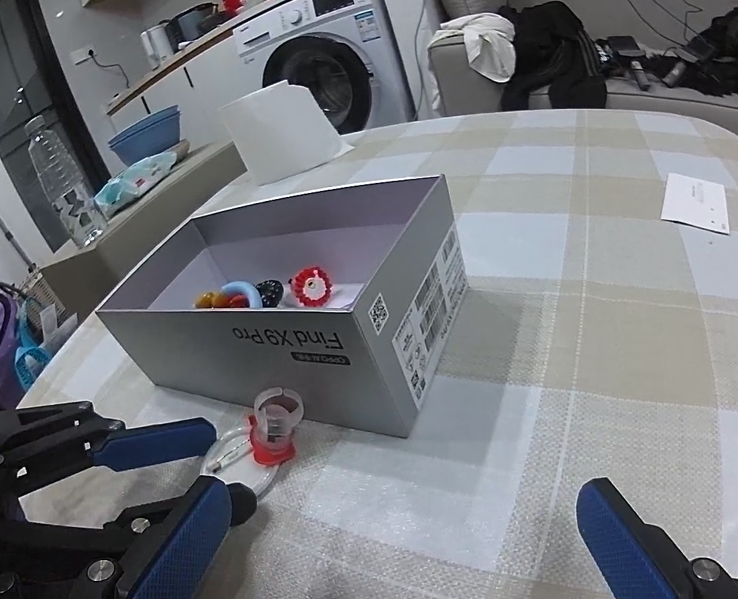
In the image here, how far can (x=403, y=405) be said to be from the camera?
0.481 feet

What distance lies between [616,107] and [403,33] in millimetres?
723

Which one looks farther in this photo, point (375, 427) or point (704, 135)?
point (704, 135)

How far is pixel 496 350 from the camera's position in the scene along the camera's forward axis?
0.174m

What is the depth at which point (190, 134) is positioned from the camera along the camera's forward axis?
182.2cm

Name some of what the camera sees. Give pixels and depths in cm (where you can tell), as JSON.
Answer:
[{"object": "white card", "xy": [697, 204], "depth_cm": 21.6}, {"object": "box", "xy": [286, 344], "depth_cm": 13.9}, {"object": "bangle", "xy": [233, 459]}, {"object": "table", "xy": [594, 364], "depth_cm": 15.0}, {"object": "white paper roll", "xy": [286, 135], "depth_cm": 47.7}, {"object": "washing machine", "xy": [319, 62], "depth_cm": 131.4}]

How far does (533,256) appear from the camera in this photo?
0.220 meters

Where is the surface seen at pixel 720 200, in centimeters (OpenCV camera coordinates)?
(24.9, -8.5, 21.4)

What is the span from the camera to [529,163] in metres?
0.328

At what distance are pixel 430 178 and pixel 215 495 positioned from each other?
153 millimetres

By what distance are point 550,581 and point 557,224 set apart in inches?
8.22

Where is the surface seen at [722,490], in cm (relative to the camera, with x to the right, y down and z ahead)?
(11.7, 5.9, 8.9)

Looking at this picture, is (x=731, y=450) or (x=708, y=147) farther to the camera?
(x=708, y=147)

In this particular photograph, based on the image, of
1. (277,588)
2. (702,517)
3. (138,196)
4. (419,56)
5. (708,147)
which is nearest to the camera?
(702,517)

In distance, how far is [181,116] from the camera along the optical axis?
69.80 inches

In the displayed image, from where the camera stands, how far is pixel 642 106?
81.5 centimetres

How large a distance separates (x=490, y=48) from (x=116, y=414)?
1114mm

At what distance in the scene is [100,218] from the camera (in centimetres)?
51.7
